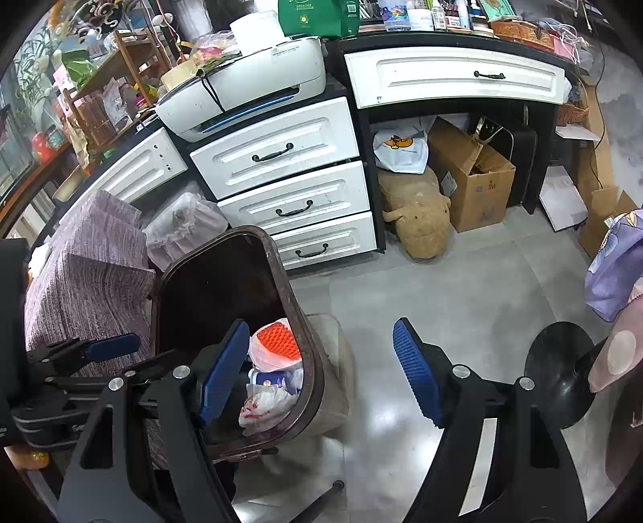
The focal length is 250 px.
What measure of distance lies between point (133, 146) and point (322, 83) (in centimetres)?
53.6

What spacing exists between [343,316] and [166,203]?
70.4 cm

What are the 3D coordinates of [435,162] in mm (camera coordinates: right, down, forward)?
(438, -381, 841)

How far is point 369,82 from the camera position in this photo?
0.45m

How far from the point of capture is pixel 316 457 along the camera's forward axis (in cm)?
53.3

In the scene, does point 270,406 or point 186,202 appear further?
point 186,202

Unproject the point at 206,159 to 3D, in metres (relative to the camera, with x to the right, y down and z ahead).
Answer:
(-0.306, -0.266, 0.562)

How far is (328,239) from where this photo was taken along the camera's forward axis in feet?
2.63

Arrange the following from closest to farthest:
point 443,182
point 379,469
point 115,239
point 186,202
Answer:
point 115,239 → point 379,469 → point 186,202 → point 443,182

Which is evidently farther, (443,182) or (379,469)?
(443,182)

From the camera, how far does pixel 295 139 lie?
0.56 metres

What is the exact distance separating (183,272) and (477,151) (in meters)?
0.86

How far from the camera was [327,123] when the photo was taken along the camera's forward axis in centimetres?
53.0

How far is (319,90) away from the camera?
46.6 cm

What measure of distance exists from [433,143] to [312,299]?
2.478ft

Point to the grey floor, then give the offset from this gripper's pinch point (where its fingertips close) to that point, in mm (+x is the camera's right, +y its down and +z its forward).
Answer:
(461, 289), offset (465, 60, 603)

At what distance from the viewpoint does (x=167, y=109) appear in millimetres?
412

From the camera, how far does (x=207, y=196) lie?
0.66 m
